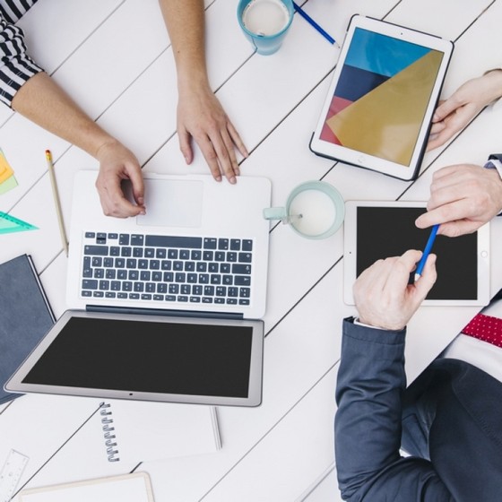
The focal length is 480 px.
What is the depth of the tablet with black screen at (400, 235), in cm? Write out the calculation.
Opposite edges: (343, 255), (490, 255)
True span across the line of sight ≈ 27.7 cm
Apparent span = 490 - 343 = 147 px
Distance from the camera = focal length * true span / apparent span = 480 * 27.7 / 147 = 90.4 cm
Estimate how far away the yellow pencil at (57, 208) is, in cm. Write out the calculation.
Opposite edges: (47, 149), (67, 254)
True span across the line of sight ≈ 21.2 cm
Apparent span = sqrt((67 - 47)^2 + (254 - 149)^2) = 107 px
Distance from the camera = focal length * true span / apparent span = 480 * 21.2 / 107 = 95.1 cm
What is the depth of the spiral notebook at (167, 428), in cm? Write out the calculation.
Opposite edges: (101, 430), (219, 431)
True span across the line of sight ≈ 22.9 cm
Apparent span = sqrt((219 - 101)^2 + (431 - 430)^2) = 118 px
Distance from the camera = focal length * true span / apparent span = 480 * 22.9 / 118 = 93.2 cm
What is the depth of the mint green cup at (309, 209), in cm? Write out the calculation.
Opposite edges: (263, 210), (344, 209)
True span across the line of sight ≈ 15.1 cm
Apparent span = sqrt((344 - 263)^2 + (210 - 209)^2) = 81 px
Distance from the camera = focal length * true span / apparent span = 480 * 15.1 / 81 = 89.5 cm
